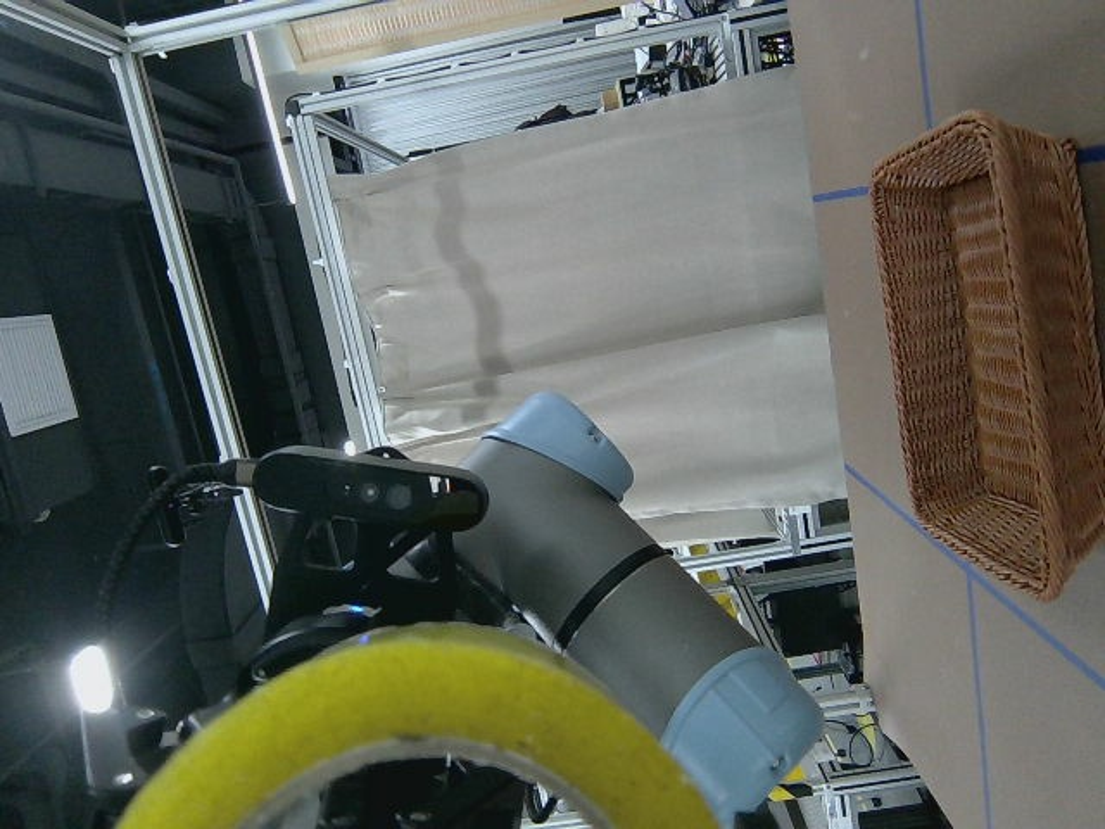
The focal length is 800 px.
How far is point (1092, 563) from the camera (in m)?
0.601
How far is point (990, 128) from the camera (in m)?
0.512
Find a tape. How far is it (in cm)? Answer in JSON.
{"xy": [486, 695], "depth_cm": 12.4}
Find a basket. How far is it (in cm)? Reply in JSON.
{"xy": [979, 225], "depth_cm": 66.1}
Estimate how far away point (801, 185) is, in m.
1.656
